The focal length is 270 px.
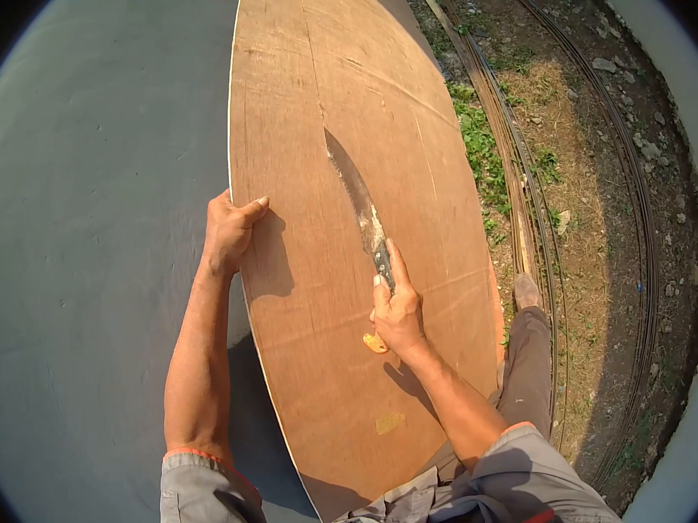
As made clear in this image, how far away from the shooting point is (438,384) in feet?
1.094

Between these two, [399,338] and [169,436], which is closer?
[169,436]

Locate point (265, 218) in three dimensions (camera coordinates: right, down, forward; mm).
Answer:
(-124, -65, 384)

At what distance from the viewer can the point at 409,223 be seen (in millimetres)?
644

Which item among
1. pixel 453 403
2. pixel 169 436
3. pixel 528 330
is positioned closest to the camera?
pixel 169 436

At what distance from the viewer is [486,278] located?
0.997m

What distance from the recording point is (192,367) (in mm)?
254

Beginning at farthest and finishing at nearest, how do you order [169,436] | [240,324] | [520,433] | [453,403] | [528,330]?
[528,330], [240,324], [453,403], [520,433], [169,436]

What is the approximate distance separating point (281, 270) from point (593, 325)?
1234 millimetres

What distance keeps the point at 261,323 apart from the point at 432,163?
70.0cm

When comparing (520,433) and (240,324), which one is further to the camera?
(240,324)

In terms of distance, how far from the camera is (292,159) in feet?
1.404

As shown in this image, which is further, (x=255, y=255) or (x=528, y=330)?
(x=528, y=330)

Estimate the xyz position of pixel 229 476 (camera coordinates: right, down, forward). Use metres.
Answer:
(-0.134, 0.232, 0.202)

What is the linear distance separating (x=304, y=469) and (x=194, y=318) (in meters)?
0.317

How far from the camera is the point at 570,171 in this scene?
0.789 m

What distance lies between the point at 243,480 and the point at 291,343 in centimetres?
21.8

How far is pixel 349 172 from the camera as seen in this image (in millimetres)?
449

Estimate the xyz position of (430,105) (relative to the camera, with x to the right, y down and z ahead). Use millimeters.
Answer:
(301, -594, 860)

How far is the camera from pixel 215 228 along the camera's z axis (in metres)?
0.312

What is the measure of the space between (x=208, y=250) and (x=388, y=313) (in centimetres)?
25.3

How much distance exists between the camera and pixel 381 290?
15.32 inches

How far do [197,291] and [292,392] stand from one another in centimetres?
21.0
